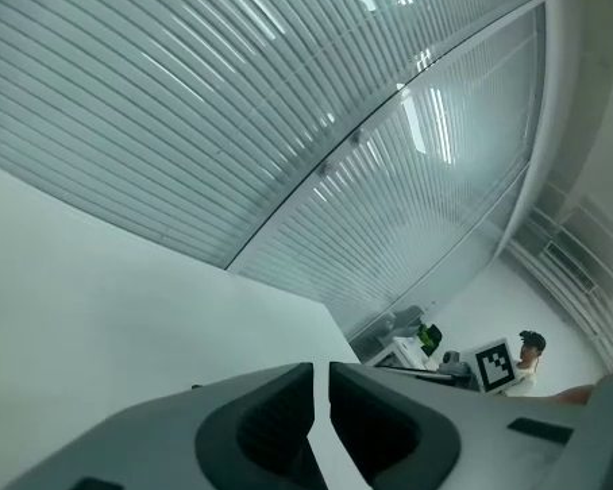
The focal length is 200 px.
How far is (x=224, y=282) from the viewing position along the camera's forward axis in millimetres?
441

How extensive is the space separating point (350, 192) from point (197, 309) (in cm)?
46.1

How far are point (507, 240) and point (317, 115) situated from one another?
374.7 centimetres

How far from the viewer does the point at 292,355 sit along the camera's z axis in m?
0.413

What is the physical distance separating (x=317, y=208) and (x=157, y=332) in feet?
1.418

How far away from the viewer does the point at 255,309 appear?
45.3cm

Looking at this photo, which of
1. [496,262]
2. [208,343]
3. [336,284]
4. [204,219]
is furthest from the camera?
[496,262]

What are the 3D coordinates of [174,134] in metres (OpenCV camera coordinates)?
(-0.214, -0.183, 0.288)

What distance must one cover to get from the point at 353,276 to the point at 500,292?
3.796 m

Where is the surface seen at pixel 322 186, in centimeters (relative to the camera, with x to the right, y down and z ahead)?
(3.7, -14.3, 49.2)

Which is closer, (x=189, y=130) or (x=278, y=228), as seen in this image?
(x=189, y=130)

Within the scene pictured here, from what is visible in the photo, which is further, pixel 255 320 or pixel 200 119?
pixel 255 320

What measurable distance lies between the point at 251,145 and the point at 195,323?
1.080 ft

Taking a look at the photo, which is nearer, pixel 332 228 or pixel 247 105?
pixel 247 105

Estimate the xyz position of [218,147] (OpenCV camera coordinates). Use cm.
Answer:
(-15.7, -17.4, 33.7)

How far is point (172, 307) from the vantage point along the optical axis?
0.945ft

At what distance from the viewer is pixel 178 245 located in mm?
394

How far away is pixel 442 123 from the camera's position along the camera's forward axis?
0.541 m

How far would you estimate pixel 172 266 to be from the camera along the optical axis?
1.155 ft

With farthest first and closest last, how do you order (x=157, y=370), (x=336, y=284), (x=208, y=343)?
(x=336, y=284) → (x=208, y=343) → (x=157, y=370)

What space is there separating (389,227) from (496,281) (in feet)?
12.223

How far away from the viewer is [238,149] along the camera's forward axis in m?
0.355

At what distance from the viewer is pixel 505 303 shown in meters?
2.598
